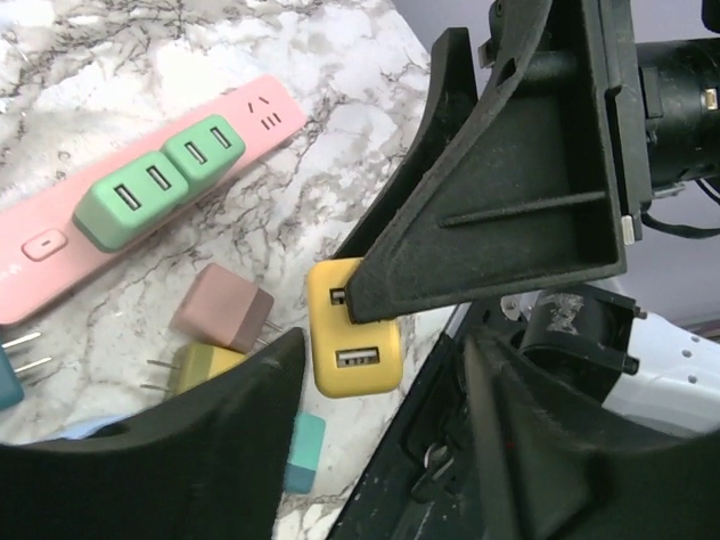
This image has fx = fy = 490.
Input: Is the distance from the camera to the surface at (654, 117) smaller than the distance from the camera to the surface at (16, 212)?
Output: Yes
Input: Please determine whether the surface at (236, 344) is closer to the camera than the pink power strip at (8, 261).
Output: No
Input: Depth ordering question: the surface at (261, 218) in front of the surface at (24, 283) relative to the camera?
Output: No
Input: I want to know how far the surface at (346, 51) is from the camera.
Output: Approximately 45.7 centimeters
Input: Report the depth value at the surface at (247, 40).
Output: Approximately 39.4 centimeters
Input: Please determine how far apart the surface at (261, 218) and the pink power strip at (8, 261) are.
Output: Approximately 15.2 centimeters
